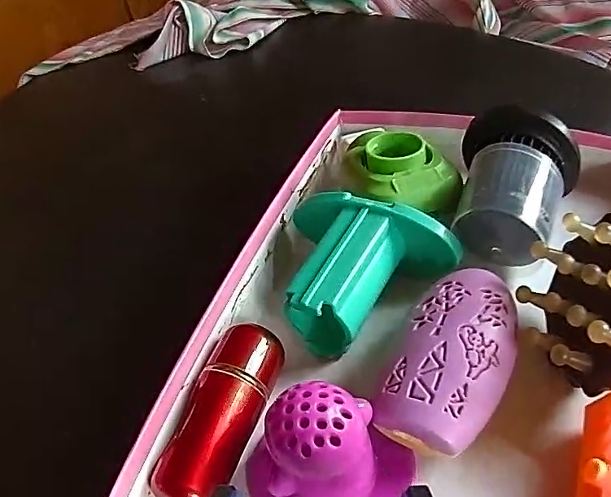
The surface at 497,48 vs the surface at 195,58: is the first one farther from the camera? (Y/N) N
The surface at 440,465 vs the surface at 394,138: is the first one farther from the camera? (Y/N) N
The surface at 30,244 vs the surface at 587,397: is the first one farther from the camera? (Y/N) Y
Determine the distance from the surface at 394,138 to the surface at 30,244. 26.6 centimeters
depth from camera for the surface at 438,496 14.4 centimeters
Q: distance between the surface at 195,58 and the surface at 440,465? 52.3 centimeters
